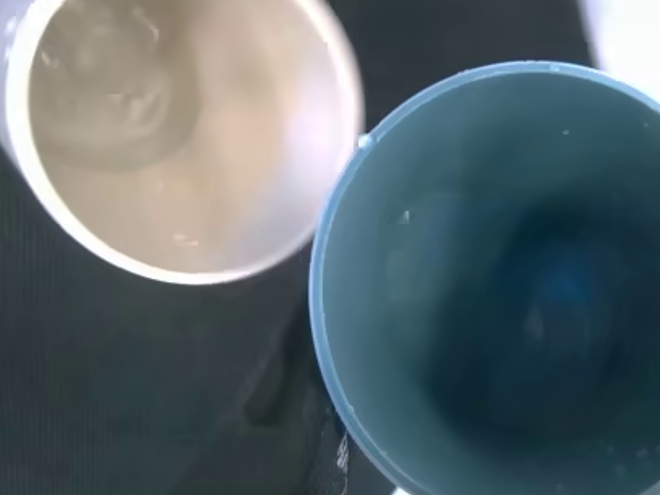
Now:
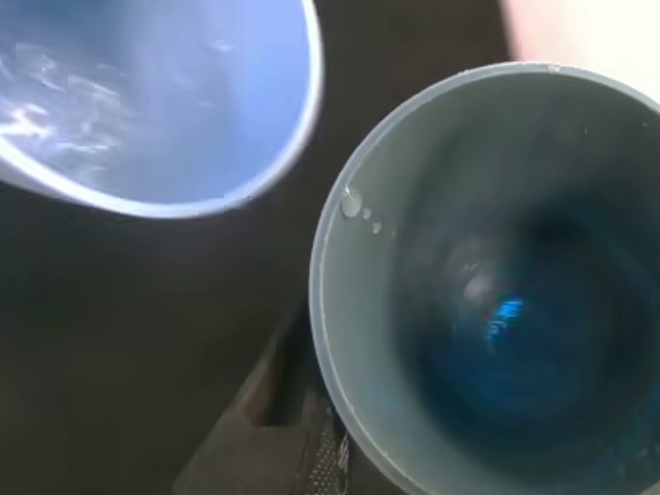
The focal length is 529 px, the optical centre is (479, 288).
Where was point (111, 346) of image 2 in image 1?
out of view
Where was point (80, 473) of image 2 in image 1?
out of view
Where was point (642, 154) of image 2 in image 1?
on the gripper
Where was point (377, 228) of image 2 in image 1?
moved
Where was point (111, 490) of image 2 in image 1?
out of view
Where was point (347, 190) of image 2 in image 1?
moved
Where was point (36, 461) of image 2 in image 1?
out of view
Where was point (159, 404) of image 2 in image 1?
out of view
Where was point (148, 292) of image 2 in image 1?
out of view
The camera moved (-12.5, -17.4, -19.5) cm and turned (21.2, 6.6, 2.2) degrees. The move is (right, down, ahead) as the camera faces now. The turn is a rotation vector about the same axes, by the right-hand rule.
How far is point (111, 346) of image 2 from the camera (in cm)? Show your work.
Same point in image 1: out of view, so can't triangulate
Depth by eye ≈ 18.8 cm
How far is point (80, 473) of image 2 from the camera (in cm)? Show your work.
Same point in image 1: out of view, so can't triangulate
Depth by eye ≈ 18.5 cm
